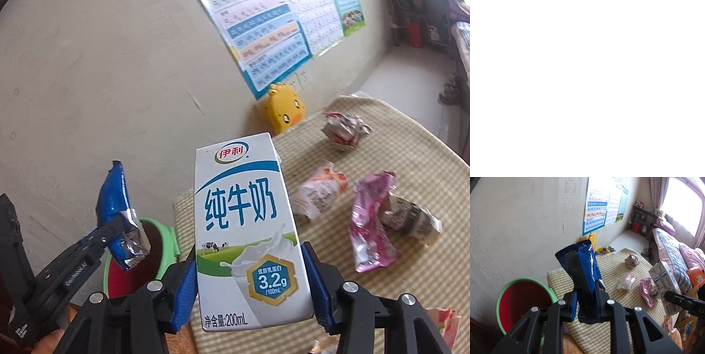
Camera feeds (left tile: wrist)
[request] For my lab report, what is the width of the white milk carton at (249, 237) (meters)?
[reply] 0.05 m.
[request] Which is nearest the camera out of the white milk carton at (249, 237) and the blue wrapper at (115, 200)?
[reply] The white milk carton.
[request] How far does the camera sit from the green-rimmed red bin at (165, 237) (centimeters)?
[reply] 38 cm.
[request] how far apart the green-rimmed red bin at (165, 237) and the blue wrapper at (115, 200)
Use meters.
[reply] 0.20 m.
